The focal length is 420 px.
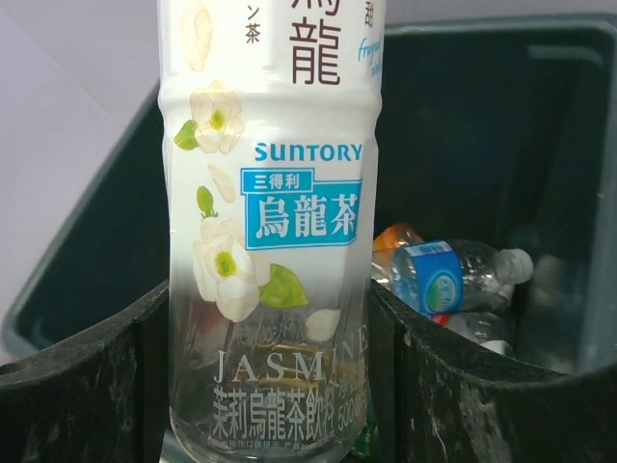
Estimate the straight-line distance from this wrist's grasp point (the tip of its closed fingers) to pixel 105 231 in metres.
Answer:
0.21

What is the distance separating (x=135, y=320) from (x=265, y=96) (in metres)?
0.06

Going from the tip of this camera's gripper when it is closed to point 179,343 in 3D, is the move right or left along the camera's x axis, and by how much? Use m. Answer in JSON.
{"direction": "left", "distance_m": 0.020}

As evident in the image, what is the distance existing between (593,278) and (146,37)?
546 millimetres

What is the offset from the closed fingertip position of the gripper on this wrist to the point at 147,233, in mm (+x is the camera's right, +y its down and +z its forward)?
(-117, -17, 185)

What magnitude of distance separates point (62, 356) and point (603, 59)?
0.867 feet

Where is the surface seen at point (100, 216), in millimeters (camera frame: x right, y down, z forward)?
(-153, -11, 299)

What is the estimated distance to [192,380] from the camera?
10.7 cm

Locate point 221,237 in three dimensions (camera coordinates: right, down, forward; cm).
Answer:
(-2.1, 0.1, 9.8)

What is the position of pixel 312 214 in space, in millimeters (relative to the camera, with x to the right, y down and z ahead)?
(1, -4, 99)

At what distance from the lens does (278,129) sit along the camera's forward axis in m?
0.09

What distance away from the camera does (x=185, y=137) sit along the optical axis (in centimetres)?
9.6

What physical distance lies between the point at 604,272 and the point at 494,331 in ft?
0.67

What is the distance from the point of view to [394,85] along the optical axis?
0.30 m

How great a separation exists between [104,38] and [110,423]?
62.1 centimetres

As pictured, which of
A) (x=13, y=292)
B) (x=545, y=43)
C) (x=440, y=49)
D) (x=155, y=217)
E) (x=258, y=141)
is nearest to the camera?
(x=258, y=141)

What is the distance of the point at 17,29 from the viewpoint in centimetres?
64.8

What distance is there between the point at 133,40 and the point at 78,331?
0.41 meters

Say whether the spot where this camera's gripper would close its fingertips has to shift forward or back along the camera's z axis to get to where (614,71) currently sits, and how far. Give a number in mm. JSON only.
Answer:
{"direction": "forward", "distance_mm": 49}

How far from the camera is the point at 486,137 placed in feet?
1.03

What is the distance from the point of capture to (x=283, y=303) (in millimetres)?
101

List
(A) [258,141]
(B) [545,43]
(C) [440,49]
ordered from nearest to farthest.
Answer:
(A) [258,141]
(B) [545,43]
(C) [440,49]

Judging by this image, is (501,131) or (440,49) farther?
(501,131)

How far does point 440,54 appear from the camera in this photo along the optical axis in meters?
0.27

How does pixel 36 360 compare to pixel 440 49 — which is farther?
pixel 440 49

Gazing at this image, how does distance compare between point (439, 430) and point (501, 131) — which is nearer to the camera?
point (439, 430)

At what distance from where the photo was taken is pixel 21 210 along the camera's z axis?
0.71 meters
